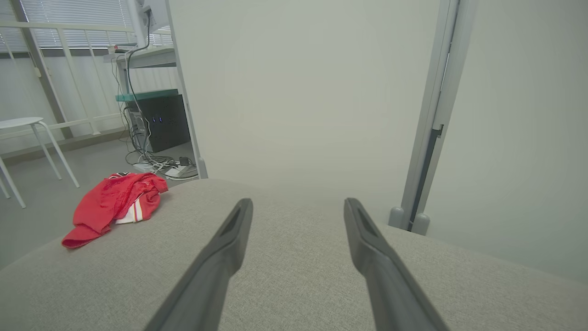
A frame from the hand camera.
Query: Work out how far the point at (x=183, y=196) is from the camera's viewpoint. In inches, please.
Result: 21.4 in
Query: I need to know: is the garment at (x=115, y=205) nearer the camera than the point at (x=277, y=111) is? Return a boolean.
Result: True
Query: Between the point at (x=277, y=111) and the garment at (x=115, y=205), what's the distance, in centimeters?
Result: 55.3 cm
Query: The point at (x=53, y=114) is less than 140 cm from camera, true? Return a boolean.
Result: False
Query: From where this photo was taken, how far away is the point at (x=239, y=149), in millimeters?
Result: 989 mm
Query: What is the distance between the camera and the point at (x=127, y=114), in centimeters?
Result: 194.0 cm
